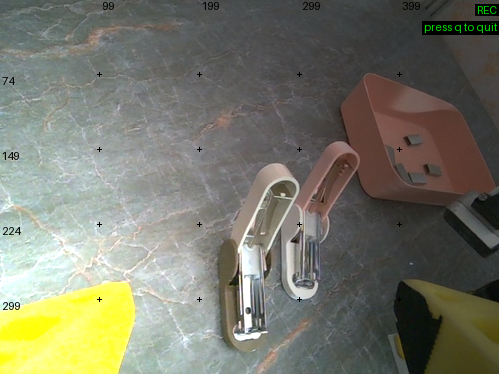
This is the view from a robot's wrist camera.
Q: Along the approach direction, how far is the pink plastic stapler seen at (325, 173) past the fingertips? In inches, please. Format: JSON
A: {"value_in": 5.1}
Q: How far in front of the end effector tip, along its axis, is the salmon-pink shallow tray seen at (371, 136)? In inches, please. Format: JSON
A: {"value_in": 8.8}
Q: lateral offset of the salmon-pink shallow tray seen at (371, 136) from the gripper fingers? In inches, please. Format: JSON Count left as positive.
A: {"left_in": -4.0}
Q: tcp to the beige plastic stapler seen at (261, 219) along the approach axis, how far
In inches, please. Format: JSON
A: {"value_in": 3.7}
